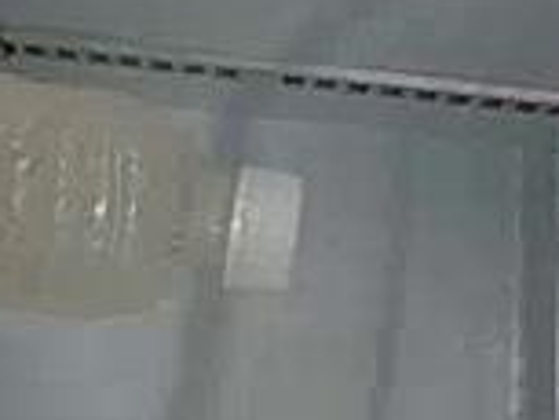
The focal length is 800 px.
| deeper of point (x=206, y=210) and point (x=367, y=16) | point (x=367, y=16) |
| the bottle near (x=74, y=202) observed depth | 7 in |
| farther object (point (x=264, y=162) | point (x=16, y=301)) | point (x=264, y=162) |
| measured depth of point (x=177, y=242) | 7 in |
